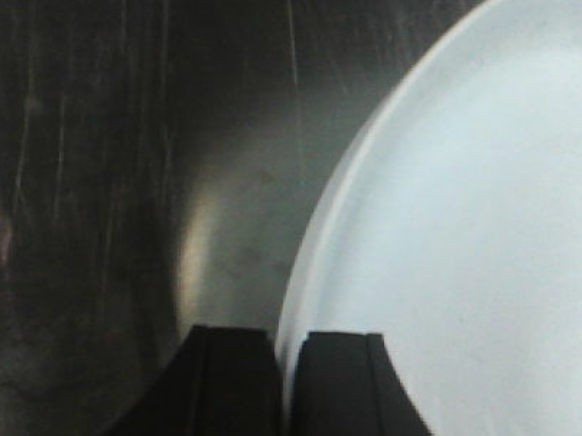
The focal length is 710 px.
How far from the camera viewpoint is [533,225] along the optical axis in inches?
6.55

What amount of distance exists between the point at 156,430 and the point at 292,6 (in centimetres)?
12.9

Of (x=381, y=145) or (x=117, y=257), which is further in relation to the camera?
(x=117, y=257)

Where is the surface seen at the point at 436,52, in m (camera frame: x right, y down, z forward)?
(0.028, -0.032, 0.141)

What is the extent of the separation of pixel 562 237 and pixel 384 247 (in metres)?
0.050

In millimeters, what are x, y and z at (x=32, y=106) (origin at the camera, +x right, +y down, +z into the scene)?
(-58, -25, 158)

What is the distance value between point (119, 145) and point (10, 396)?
0.197 feet

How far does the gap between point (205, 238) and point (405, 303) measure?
4.9 cm

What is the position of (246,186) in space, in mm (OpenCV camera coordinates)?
(-11, -8, 173)

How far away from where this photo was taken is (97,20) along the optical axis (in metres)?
0.164

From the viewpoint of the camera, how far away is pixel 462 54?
0.472ft

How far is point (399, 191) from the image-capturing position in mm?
145

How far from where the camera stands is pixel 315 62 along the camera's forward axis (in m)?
0.184

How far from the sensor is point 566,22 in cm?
15.4

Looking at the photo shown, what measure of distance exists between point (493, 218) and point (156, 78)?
84 mm

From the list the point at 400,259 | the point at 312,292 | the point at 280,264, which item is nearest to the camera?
the point at 312,292

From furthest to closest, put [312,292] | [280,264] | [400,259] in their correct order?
[280,264], [400,259], [312,292]

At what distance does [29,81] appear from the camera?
158mm

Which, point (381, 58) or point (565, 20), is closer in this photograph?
point (565, 20)

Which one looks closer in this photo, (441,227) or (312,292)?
(312,292)

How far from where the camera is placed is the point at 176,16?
171 mm

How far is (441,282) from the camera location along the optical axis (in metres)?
0.159

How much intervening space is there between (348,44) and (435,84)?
0.051m
